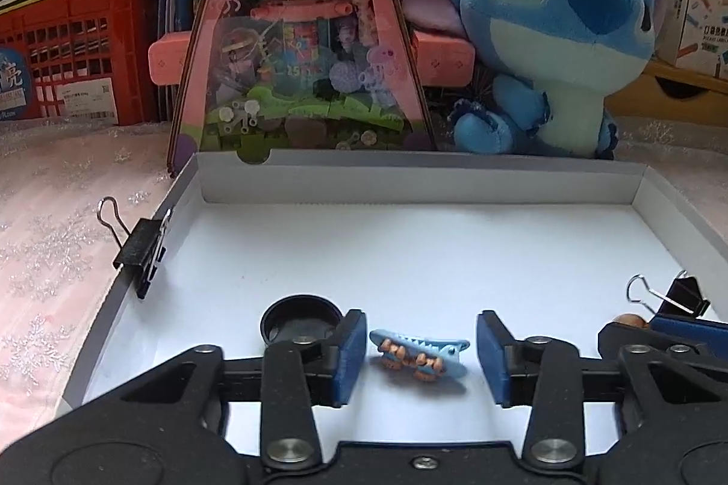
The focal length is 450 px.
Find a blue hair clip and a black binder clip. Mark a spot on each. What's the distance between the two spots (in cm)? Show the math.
Blue hair clip: pixel (435, 358), depth ≈ 16.0 cm
Black binder clip: pixel (141, 249), depth ≈ 16.2 cm
Difference in the image plane ≈ 12.9 cm
Depth difference = 16.2 − 16.0 = 0.2 cm
Straight-line distance = √(difference in the image plane² + depth difference²) = √(12.9² + 0.2²) = 12.9 cm
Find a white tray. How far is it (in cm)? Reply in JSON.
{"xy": [422, 241], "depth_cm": 24.4}
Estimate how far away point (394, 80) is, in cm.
26.6
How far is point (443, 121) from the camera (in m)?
0.296
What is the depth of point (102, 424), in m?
0.054
